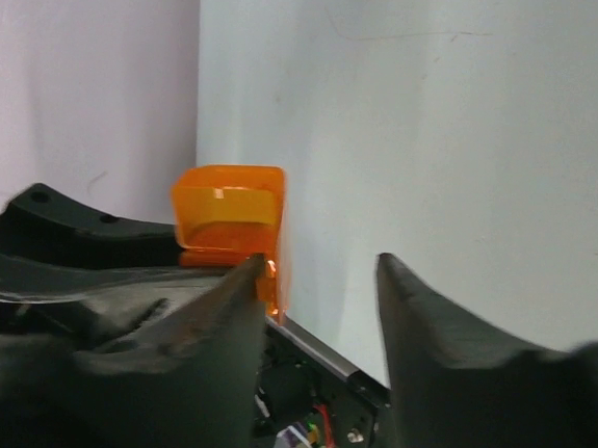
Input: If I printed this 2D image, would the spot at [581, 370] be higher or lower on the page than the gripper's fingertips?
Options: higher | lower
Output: lower
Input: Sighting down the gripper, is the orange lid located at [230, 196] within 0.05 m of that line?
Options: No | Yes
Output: Yes
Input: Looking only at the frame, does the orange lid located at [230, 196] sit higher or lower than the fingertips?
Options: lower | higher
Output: higher
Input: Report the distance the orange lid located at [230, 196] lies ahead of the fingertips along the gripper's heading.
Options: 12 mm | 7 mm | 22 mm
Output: 22 mm
